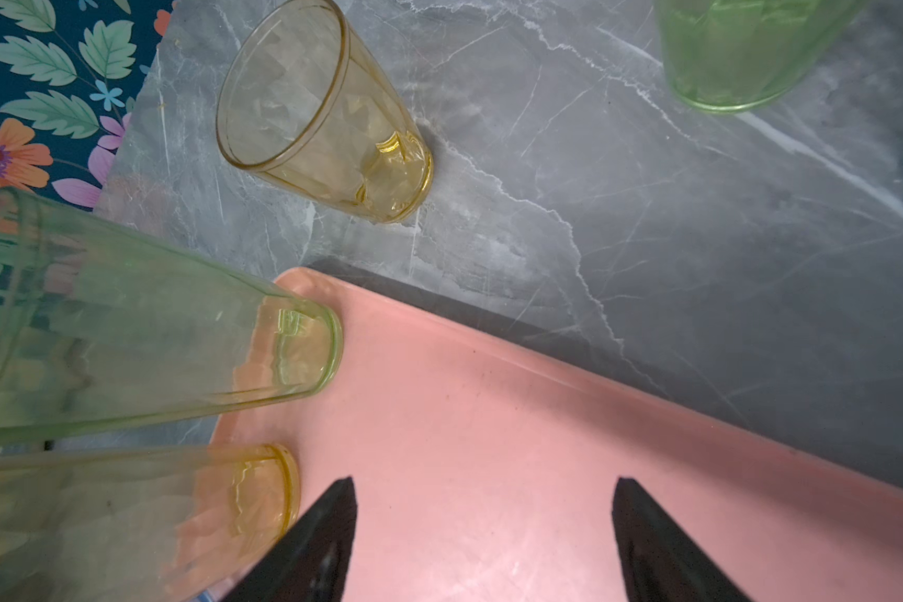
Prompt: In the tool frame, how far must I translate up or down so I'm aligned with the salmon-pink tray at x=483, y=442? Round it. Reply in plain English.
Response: Move 6 cm down.

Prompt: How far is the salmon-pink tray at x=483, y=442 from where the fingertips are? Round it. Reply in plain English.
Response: It measures 9 cm.

